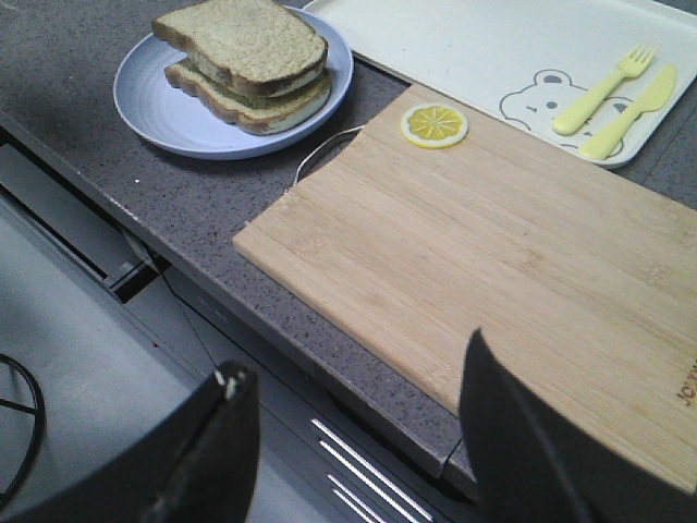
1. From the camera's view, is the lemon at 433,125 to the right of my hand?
yep
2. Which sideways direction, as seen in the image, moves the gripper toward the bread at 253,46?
left
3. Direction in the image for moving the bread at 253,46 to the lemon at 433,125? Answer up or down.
down
